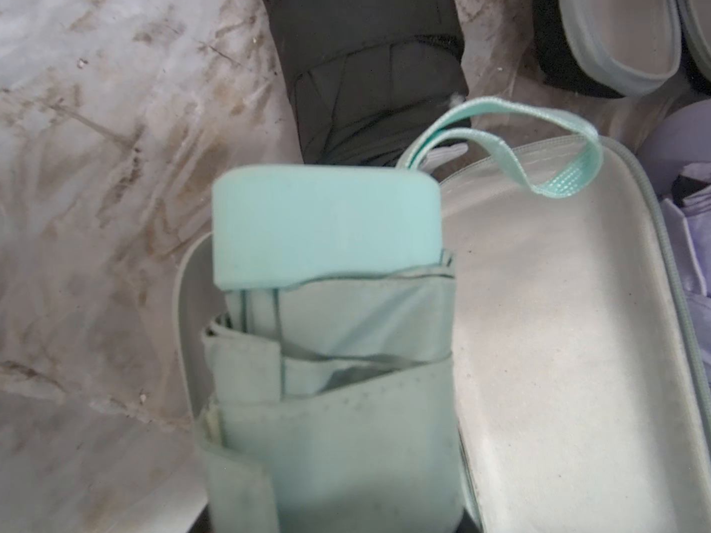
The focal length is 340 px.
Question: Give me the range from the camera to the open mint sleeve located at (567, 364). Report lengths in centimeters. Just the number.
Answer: 13.7

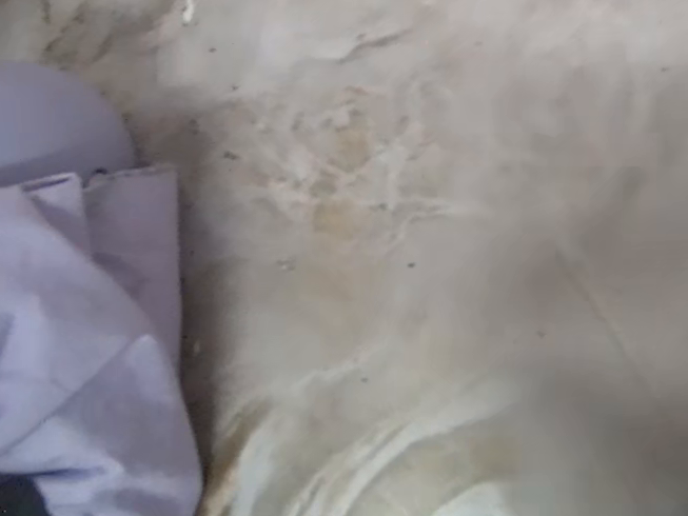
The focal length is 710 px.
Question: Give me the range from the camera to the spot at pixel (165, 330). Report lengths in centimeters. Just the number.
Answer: 16.1

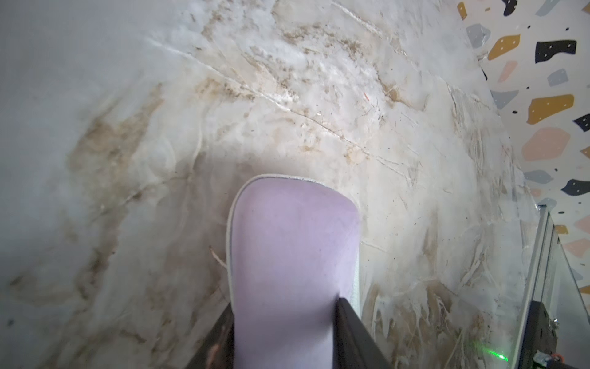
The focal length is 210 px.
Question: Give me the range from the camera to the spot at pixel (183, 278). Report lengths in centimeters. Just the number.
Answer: 10.0

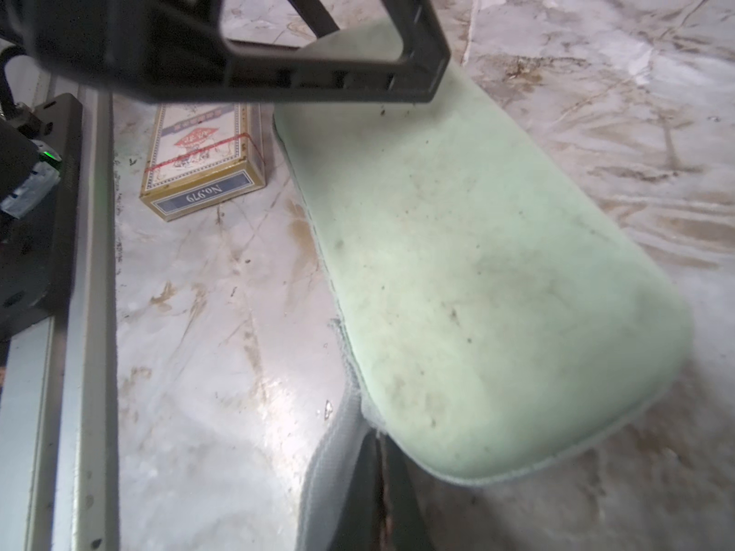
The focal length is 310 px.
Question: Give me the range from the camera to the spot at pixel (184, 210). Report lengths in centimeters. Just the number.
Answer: 17.3

